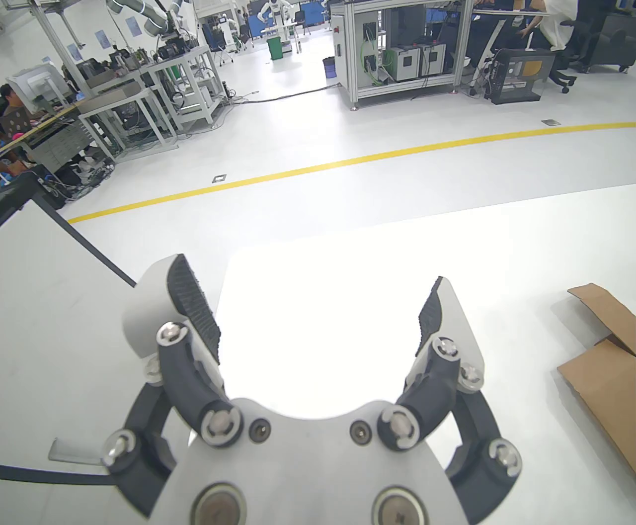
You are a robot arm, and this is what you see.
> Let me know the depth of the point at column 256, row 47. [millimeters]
6485 millimeters
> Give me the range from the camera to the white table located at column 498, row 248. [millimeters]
377 millimeters
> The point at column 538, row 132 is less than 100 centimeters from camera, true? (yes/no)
no
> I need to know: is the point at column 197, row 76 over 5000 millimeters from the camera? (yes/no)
no
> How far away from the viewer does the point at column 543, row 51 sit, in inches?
74.3 inches
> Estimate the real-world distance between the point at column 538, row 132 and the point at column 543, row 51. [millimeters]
989 millimeters
